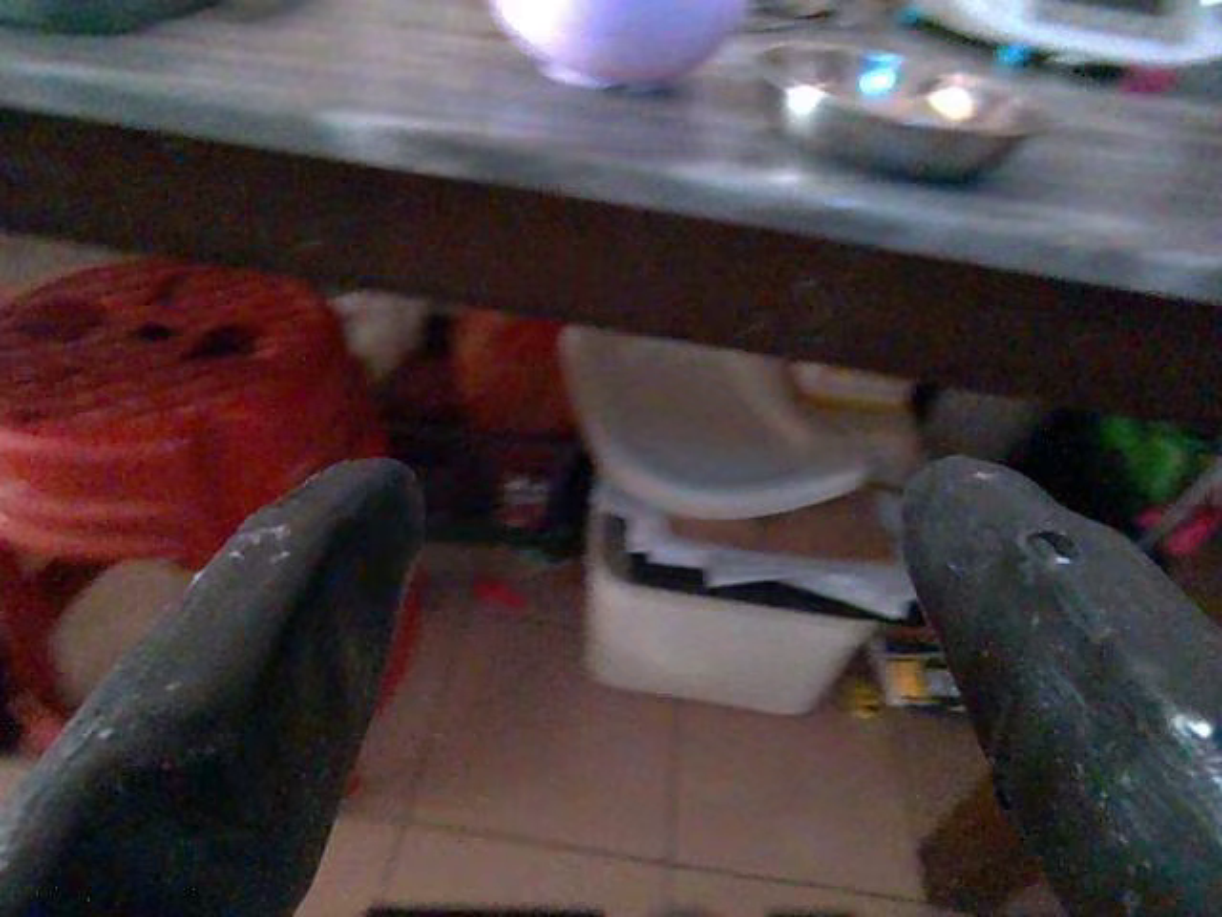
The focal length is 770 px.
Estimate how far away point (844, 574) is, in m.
0.776
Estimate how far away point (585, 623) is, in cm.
98.5
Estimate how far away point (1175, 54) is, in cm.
59.7
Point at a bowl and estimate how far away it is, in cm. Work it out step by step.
Position in the image: (888, 125)
Edges: (766, 79), (1015, 144)
Size in pixels = √((1015 − 766)² + (144 − 79)²) = 257 px
Physical size ≈ 11.2 cm
Distance = focal length × physical size ÷ size in pixels = 770 × 11.2 ÷ 257 = 33.6 cm
